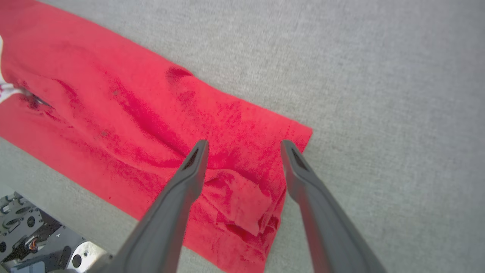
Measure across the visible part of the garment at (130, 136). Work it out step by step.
Physical size ≈ 13.9 cm
Endpoints: (101, 198), (168, 60)
Size in the image = √((168 − 101)² + (198 − 60)²) = 153 px
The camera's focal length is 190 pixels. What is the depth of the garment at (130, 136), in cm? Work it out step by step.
Distance from the camera = focal length × physical size / size in the image = 190 × 13.9 / 153 = 17.3 cm
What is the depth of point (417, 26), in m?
0.15
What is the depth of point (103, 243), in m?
0.17
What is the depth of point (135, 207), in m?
0.16
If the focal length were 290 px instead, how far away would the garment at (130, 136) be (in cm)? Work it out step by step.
Distance from the camera = focal length × physical size / size in the image = 290 × 13.9 / 153 = 26.3 cm
